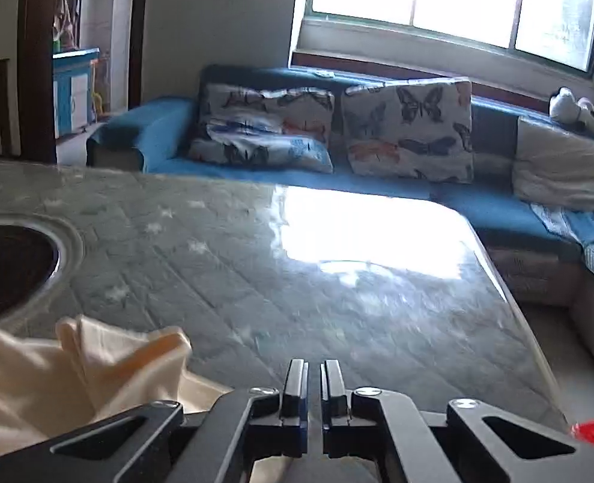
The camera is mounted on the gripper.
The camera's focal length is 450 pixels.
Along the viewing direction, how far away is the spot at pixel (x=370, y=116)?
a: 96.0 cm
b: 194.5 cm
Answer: b
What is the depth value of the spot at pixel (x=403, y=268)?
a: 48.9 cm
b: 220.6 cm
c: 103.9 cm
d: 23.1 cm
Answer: a
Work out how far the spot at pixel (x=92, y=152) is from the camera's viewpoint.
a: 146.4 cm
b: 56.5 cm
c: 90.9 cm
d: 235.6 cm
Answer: a
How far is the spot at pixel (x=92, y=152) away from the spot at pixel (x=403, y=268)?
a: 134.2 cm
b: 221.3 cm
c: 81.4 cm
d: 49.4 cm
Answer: a
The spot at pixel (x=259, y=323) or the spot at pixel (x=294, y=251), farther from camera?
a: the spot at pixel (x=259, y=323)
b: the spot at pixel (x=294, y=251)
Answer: b
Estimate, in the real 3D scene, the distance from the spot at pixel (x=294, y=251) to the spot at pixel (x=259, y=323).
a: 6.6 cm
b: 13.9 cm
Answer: b
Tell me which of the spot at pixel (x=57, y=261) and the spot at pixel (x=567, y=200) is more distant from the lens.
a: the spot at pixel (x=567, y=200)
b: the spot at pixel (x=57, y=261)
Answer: a
